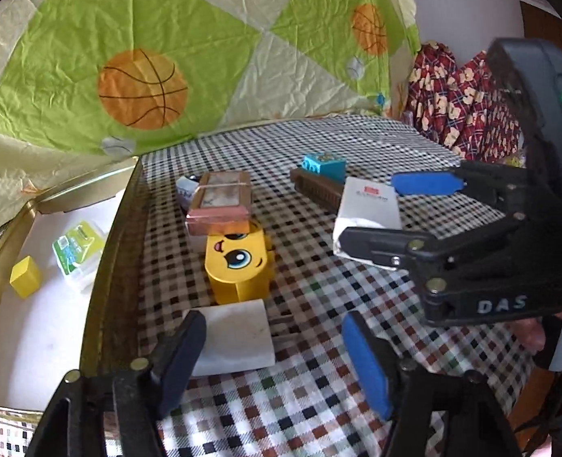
> Farther one, the point at column 419, row 379 or the point at column 254, row 350?
the point at column 254, row 350
> depth from camera for the point at column 377, row 112
approximately 606 millimeters
> Tell me how far into the scene the point at column 425, row 110 sits, measured from the camera.
approximately 634 millimeters
> Need depth of the point at column 225, row 297 from the camera.
approximately 142 millimeters
> How far does the point at column 225, row 297 sit from the point at column 377, row 112?
approximately 669 millimeters
